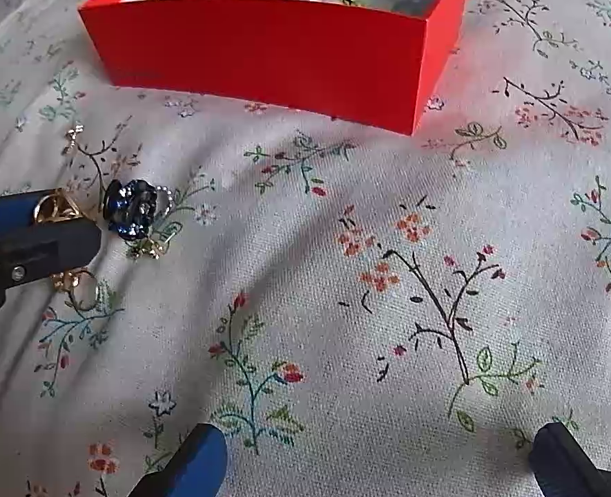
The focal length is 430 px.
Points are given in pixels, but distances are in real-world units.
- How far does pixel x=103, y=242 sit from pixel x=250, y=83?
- 9.4 cm
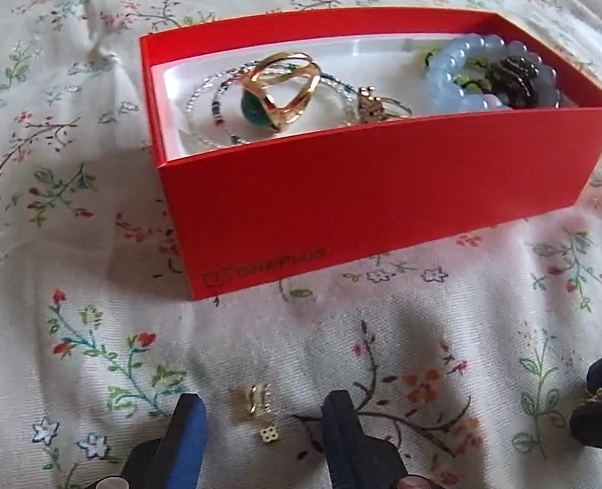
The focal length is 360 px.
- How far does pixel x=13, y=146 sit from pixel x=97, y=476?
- 17.5 cm
